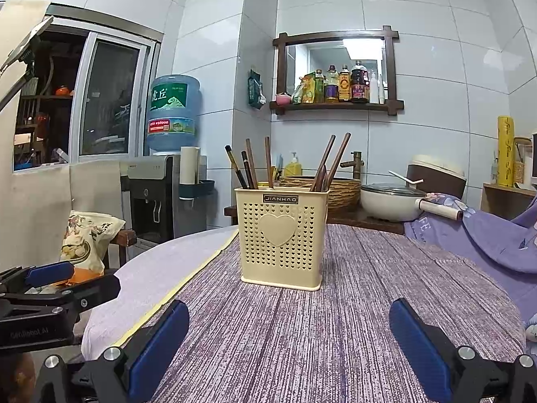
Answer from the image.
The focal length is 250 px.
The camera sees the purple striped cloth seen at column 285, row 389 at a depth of 19 cm.
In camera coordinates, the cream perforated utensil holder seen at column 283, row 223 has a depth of 36 cm.
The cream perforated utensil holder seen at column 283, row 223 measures 13 cm across.
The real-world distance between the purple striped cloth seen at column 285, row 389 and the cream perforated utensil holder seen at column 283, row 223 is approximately 23 cm.
